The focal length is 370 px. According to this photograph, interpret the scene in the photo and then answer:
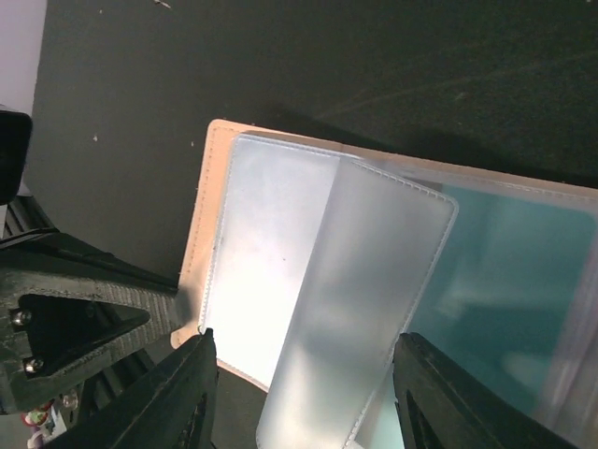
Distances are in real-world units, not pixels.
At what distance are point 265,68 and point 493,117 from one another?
0.345 ft

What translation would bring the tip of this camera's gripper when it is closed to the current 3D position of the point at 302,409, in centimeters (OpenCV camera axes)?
(-0.1, 2.0, 1.0)

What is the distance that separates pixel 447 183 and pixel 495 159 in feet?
0.048

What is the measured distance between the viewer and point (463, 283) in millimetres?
101

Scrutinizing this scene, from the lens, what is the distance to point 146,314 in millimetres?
162

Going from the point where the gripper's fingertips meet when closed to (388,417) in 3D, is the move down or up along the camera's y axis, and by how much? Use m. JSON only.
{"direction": "down", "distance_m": 0.022}

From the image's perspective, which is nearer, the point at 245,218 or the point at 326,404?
the point at 326,404

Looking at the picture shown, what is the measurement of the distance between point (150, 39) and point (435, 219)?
0.242 m

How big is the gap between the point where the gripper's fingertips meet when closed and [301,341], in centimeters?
1.4

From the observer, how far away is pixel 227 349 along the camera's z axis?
5.95 inches

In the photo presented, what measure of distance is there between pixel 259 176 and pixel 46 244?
0.105 metres

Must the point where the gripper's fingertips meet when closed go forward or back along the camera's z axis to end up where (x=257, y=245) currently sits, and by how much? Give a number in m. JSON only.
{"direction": "forward", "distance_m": 0.044}

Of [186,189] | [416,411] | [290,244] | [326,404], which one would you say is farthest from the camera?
[186,189]

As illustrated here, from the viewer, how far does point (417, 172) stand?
0.356 feet

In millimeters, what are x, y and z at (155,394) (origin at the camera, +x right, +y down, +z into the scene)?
(-24, 29, 61)

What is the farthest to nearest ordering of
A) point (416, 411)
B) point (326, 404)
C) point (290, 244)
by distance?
point (290, 244), point (326, 404), point (416, 411)

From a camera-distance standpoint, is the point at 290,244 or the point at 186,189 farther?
the point at 186,189

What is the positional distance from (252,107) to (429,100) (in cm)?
8.7

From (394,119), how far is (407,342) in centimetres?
7.4

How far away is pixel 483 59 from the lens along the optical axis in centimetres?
10.5

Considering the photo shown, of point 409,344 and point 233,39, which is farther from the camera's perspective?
point 233,39

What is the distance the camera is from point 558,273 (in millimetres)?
88

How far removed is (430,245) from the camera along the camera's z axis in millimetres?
96

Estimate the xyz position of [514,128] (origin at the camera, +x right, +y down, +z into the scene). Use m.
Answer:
(0.060, -0.027, 0.099)

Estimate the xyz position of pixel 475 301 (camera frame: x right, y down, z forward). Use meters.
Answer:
(0.049, 0.021, 0.100)

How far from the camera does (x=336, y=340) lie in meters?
0.103

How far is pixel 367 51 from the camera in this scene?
132mm
